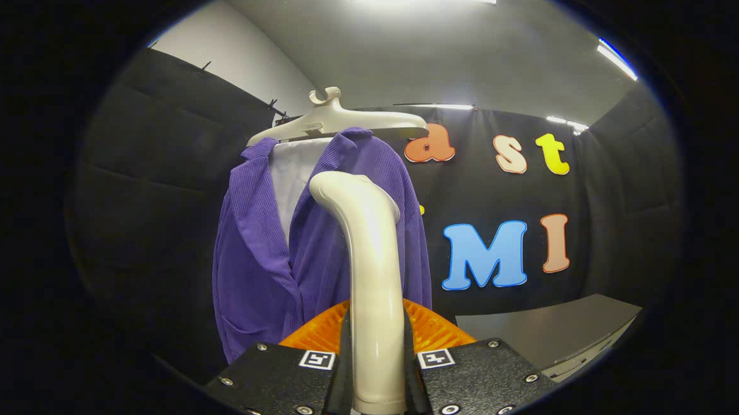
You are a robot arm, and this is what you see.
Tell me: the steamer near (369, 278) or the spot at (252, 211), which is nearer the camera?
The steamer near (369, 278) is nearer.

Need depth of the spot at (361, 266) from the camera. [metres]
Maybe 0.117 metres.

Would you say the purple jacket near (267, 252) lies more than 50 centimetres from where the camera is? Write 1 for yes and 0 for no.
0

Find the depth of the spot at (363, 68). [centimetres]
The spot at (363, 68) sits about 212.6 centimetres away.

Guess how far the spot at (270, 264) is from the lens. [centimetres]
Close to 23.5 centimetres.

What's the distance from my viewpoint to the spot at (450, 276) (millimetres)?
Looks like 723 millimetres.

